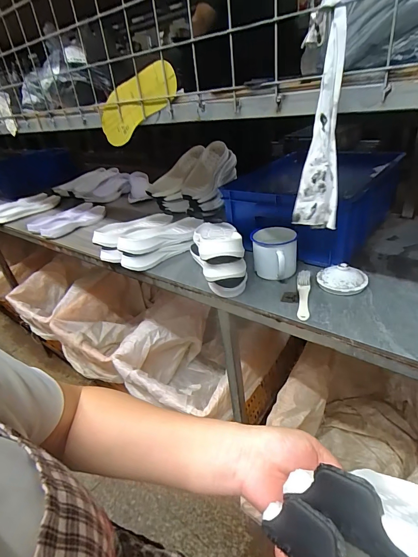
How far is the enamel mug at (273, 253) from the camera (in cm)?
76.1
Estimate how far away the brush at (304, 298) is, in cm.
67.4
